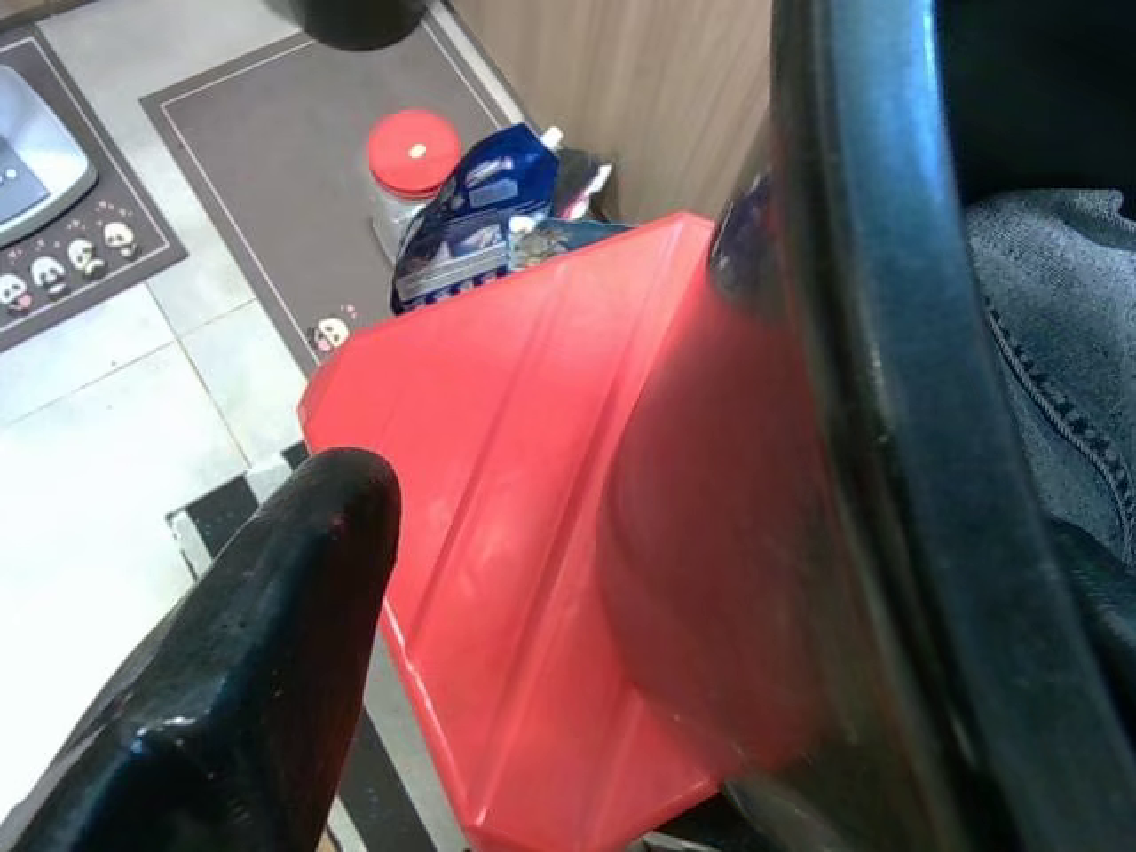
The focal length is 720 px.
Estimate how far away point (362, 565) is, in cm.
8.3
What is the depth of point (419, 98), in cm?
93.4
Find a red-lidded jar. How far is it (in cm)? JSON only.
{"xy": [414, 158], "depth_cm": 81.9}
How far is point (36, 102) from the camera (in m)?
0.864
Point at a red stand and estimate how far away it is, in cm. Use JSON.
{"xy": [533, 535], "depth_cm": 33.2}
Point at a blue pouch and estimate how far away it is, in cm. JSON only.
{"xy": [471, 212], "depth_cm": 79.0}
